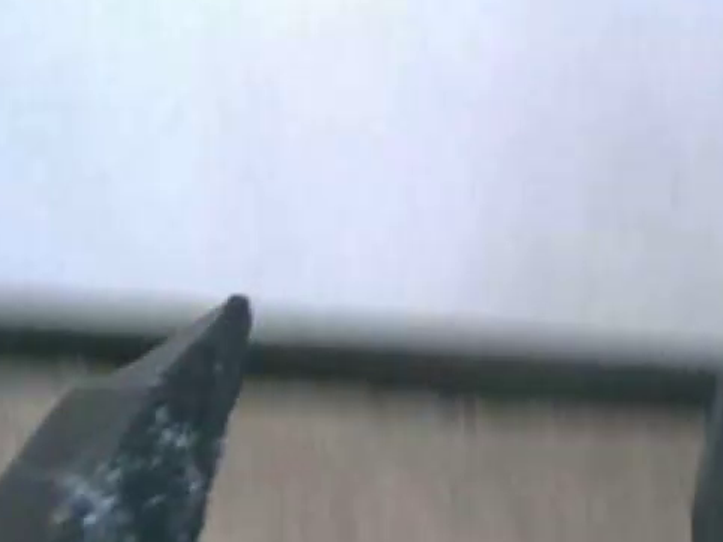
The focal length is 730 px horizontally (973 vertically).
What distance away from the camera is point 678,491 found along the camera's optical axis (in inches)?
20.89

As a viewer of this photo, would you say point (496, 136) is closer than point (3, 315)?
Yes

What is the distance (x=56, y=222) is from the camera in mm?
559

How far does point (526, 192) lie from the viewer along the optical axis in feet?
1.616

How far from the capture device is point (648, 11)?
41.6 centimetres

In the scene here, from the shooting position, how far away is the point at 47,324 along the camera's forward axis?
0.607 m

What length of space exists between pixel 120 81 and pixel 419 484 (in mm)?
291

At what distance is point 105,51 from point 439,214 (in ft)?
0.739

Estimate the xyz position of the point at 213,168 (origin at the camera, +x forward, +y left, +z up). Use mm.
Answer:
(518, 97, 52)

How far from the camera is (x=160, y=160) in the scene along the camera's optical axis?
20.49 inches

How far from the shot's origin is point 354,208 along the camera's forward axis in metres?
0.519

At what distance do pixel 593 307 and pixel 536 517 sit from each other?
4.86 inches

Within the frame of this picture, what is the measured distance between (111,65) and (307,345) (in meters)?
0.204

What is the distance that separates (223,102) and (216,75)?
1.5cm

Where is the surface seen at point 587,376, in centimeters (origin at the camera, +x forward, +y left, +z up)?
(56.0, -17.9, -6.3)

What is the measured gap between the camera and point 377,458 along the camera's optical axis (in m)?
0.563

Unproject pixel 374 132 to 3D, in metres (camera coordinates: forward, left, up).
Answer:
(0.486, -0.011, 0.068)

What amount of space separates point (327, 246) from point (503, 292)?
0.132 m

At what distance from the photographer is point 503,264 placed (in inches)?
20.65

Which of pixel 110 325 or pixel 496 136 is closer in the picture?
pixel 496 136
